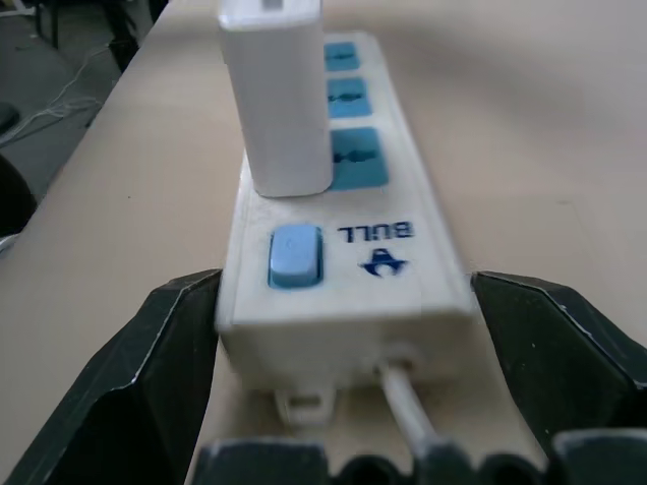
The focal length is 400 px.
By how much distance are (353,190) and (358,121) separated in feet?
0.125

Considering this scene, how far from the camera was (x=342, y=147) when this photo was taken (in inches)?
5.01

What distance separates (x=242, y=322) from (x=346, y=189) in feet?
0.162

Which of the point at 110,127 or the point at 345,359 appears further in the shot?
the point at 110,127

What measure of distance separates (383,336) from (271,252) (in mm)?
31

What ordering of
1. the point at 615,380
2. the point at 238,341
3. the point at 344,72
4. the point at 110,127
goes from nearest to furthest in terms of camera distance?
the point at 615,380 < the point at 238,341 < the point at 344,72 < the point at 110,127

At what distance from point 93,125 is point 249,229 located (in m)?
0.174

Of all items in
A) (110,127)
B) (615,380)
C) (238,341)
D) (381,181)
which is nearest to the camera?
(615,380)

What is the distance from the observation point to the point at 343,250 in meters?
0.097

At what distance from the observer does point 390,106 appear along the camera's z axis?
0.479ft

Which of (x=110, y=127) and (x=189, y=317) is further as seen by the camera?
(x=110, y=127)

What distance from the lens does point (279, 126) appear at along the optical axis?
0.097m

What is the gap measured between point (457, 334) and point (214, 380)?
0.068 metres

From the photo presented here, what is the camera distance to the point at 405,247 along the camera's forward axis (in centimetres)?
9.7

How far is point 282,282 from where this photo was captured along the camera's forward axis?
8.8cm

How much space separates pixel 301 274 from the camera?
8.8cm

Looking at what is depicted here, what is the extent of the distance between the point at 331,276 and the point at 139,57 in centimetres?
27.5

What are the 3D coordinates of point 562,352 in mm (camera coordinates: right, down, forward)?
(41, 19, 69)

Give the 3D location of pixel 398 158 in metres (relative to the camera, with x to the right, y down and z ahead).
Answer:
(0.023, -0.026, 0.124)

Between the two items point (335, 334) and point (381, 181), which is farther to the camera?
point (381, 181)

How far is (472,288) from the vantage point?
0.102m

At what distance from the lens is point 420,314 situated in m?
0.085

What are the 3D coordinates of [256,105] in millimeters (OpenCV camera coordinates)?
(-15, -32, 93)
